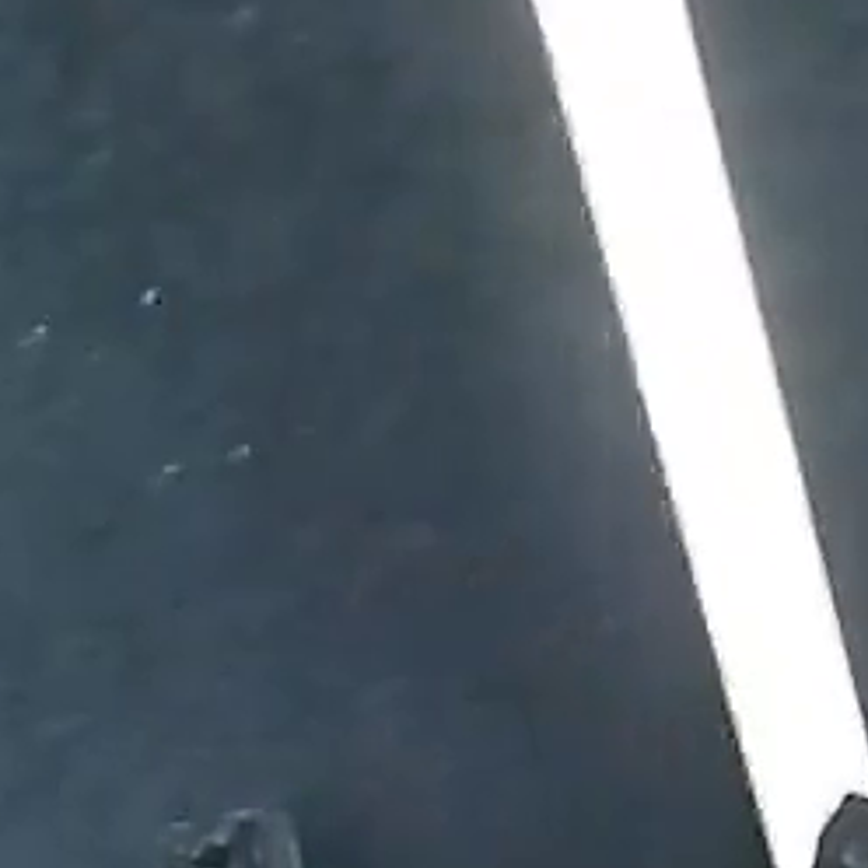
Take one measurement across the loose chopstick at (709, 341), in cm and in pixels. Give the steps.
True size ≈ 1.3 cm
Edge pixels: (630, 362), (765, 327)
Size in pixels = √((765 − 630)² + (362 − 327)²) = 139 px
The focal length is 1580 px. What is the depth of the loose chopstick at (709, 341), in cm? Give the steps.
Depth = focal length × true size / size in pixels = 1580 × 1.3 / 139 = 14.8 cm
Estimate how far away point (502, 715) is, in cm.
14.6
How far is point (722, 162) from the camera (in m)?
0.134
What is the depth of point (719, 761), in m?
0.154
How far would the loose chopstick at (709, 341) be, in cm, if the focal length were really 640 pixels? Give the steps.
Depth = focal length × true size / size in pixels = 640 × 1.3 / 139 = 6.0 cm
